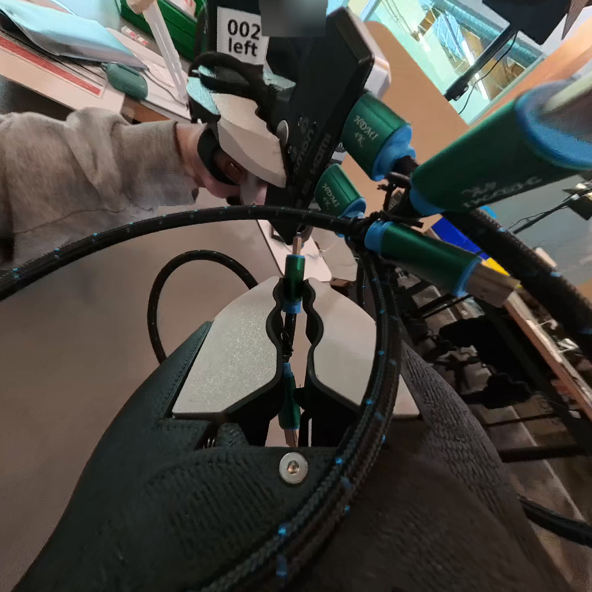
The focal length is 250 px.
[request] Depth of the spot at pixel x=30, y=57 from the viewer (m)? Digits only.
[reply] 0.348
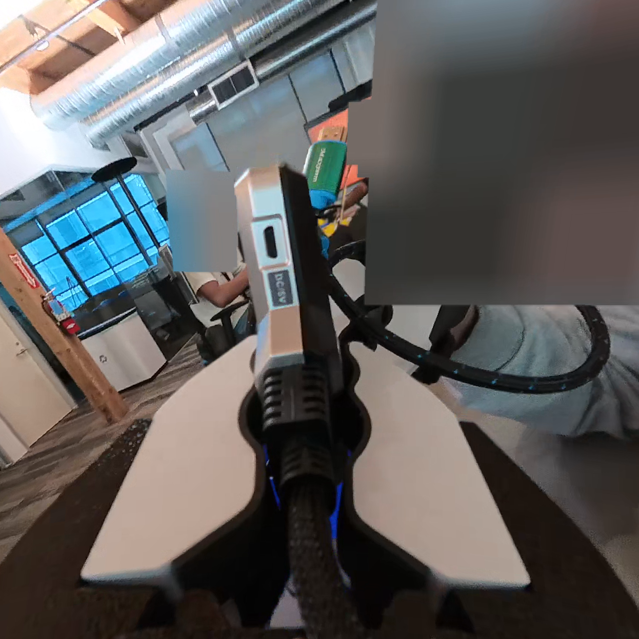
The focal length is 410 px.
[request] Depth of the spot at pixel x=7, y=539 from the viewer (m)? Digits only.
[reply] 2.328
